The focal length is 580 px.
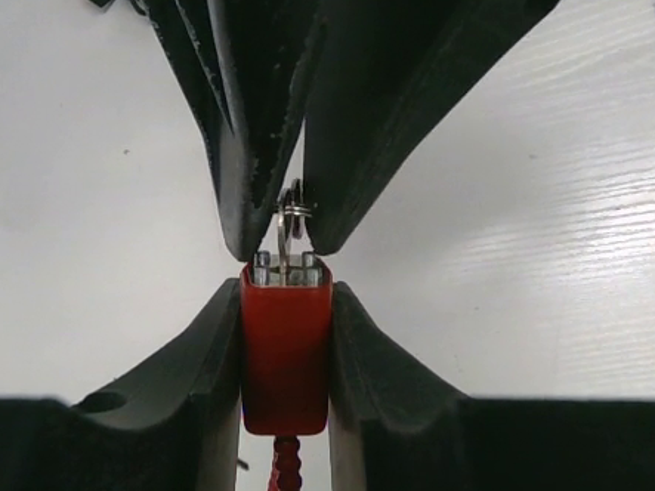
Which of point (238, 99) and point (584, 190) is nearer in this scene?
point (238, 99)

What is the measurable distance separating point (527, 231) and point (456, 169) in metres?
0.04

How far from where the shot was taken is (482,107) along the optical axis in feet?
0.94

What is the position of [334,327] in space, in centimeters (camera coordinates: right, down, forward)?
(0.1, 1.6, 11.6)

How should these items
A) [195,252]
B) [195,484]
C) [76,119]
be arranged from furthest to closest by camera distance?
[76,119], [195,252], [195,484]

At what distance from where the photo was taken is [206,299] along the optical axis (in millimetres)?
327

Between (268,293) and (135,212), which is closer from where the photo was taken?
(268,293)

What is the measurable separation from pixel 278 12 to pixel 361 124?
1.50 inches

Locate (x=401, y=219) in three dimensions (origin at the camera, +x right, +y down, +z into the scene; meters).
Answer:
(0.037, -0.013, 0.297)

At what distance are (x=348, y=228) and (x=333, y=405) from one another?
0.124ft

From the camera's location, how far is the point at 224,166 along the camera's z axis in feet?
0.39

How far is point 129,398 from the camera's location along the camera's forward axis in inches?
3.01

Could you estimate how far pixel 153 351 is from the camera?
1.099ft

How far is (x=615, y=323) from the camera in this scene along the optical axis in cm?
26.8

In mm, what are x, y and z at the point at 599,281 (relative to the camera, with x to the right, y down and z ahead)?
(125, 16, 270)

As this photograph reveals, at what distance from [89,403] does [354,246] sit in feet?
0.77

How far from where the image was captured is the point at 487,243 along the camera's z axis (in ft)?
0.94

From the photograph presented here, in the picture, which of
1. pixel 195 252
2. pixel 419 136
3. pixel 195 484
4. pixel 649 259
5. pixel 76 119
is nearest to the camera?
pixel 195 484

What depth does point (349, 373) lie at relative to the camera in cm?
9.2

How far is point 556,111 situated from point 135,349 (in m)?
0.26

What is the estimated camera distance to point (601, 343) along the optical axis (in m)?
0.27

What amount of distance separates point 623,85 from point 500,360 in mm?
141

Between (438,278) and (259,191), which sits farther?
(438,278)
